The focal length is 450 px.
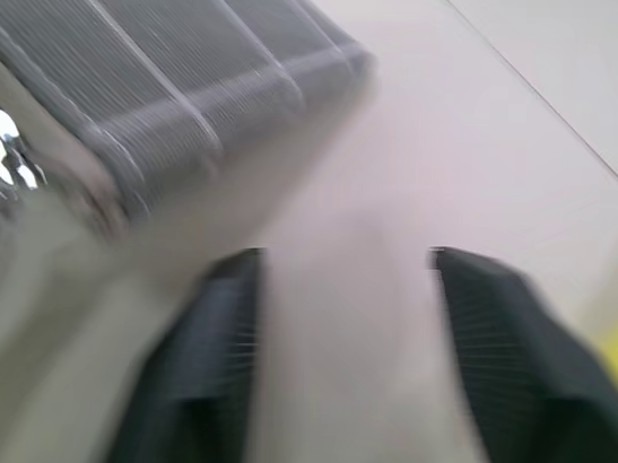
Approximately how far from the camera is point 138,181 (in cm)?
8.3

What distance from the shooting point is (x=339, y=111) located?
15.4 centimetres

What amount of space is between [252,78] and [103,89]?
3.8 cm

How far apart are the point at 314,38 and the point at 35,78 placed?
0.08m

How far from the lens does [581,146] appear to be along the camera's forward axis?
20.3 centimetres

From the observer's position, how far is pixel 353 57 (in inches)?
6.08

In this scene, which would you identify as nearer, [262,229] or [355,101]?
[262,229]

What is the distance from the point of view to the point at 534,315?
0.229 feet

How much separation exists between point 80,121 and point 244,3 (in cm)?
7.2

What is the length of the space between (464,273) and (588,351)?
0.081 feet

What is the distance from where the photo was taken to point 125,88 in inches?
3.67

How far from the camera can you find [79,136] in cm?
8.2

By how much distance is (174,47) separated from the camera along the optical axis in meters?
0.11

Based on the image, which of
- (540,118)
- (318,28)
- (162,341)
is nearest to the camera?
(162,341)

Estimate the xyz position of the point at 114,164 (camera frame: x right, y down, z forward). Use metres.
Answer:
(-0.036, -0.012, 0.082)

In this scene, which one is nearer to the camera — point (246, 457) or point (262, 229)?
point (246, 457)

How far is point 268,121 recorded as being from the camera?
0.12 m

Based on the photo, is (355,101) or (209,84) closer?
(209,84)

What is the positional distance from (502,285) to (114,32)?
0.321 feet

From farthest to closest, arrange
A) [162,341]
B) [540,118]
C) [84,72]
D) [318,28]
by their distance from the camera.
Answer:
1. [540,118]
2. [318,28]
3. [84,72]
4. [162,341]

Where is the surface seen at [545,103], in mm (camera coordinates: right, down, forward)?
(113, -61, 214)

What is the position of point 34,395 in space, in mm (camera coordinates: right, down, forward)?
(-46, 28, 73)
